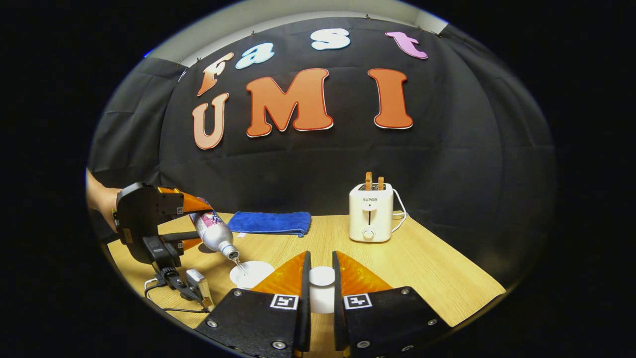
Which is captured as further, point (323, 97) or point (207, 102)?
point (207, 102)

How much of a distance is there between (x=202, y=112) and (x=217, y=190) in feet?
1.67

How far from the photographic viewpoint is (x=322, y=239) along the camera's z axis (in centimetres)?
45.4

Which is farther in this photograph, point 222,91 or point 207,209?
point 222,91

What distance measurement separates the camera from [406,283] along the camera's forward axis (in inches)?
7.94

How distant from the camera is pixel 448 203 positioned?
1.640 ft

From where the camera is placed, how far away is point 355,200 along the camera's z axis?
15.77 inches

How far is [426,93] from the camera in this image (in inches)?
16.05

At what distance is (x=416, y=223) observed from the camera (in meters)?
0.45

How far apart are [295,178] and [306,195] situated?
3.46 inches

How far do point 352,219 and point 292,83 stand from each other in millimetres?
611

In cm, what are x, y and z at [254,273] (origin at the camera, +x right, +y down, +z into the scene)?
(-10.8, 16.8, 20.7)

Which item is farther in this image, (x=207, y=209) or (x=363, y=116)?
(x=363, y=116)

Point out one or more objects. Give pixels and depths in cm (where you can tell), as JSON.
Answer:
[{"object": "cream toaster", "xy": [369, 213], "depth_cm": 37.7}, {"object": "white teacup lid", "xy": [322, 294]}, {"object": "pouring bottle", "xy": [214, 233], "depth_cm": 19.5}, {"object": "folded blue towel", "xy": [271, 222], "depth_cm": 56.8}, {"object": "cable", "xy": [180, 310]}]

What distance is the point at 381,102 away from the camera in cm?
47.1

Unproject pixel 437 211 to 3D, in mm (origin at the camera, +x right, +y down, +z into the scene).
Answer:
(495, 131, 524)

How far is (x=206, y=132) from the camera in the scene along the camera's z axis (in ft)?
2.07

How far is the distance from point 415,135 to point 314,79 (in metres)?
0.46
